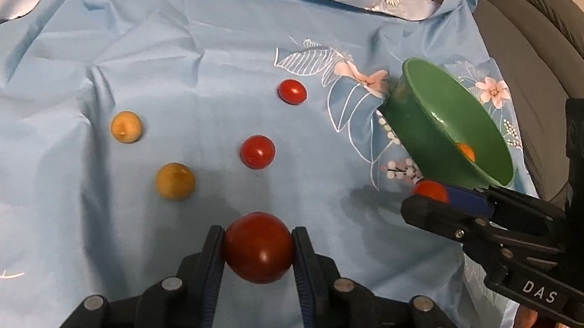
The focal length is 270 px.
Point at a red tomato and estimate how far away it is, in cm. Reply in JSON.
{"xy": [259, 245], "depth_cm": 10.2}
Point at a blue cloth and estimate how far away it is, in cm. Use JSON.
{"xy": [38, 213], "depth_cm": 14.0}
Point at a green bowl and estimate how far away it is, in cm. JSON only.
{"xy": [432, 127], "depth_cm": 20.9}
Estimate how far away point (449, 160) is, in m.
0.206
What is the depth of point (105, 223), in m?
0.152
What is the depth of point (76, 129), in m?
0.159
